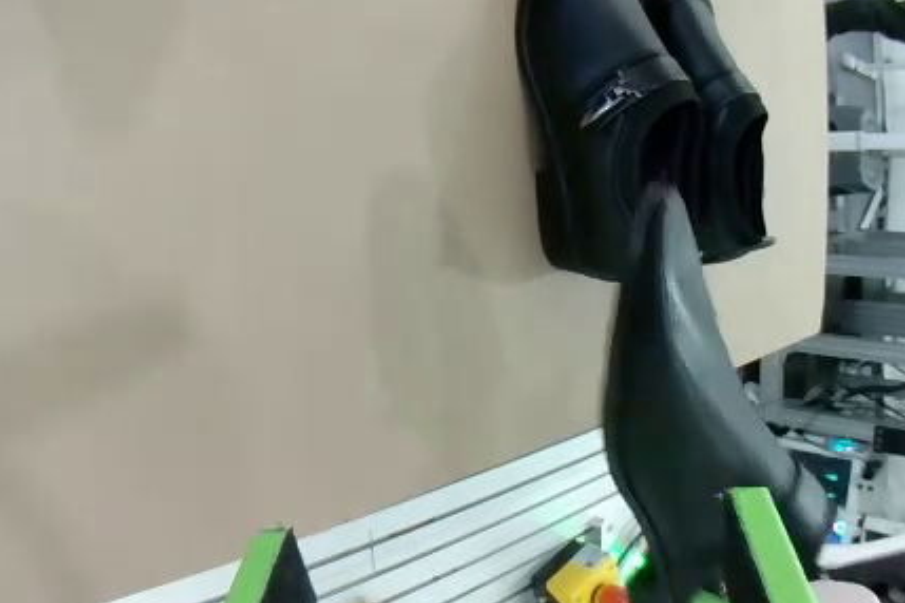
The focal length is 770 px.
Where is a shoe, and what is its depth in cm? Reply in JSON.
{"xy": [614, 100], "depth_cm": 45.9}
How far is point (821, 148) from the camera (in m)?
0.864
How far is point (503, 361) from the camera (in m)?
0.513
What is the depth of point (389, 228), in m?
0.433
